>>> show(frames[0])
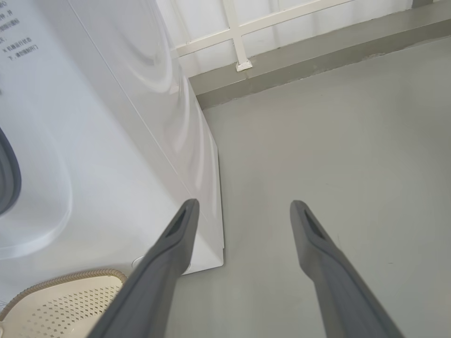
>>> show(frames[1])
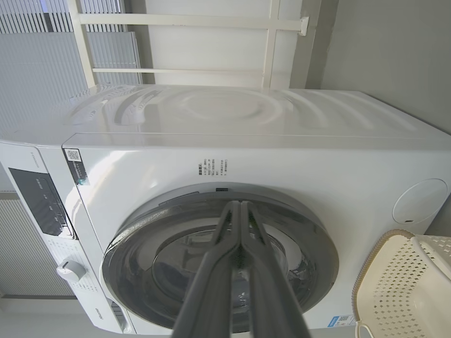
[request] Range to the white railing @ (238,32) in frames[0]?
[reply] 882 millimeters.
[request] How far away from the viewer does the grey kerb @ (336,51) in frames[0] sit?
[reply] 850 millimeters.
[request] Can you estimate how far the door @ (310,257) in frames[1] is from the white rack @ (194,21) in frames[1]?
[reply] 975 millimeters.
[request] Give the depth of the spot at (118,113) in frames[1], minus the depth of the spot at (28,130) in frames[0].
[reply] 212 millimeters.
